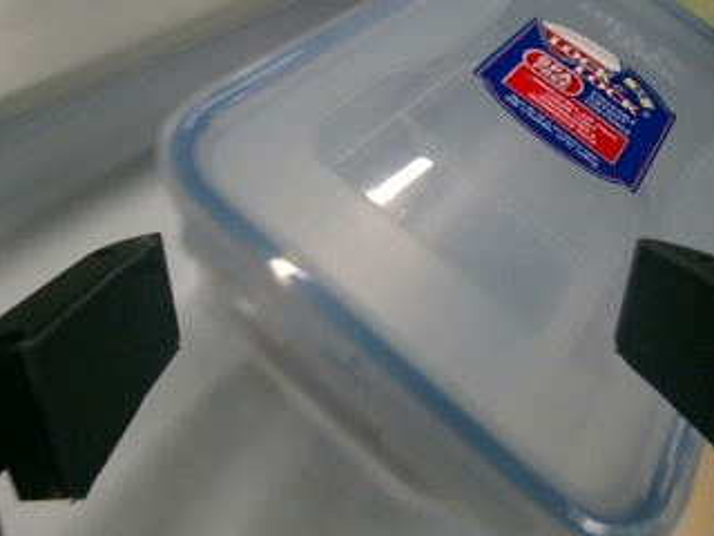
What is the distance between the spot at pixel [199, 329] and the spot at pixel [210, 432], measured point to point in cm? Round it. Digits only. 3
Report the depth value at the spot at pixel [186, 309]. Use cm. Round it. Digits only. 15
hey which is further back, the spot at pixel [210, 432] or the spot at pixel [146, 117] spot at pixel [146, 117]
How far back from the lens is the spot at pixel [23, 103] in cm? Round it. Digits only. 16
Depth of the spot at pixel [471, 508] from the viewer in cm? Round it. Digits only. 14
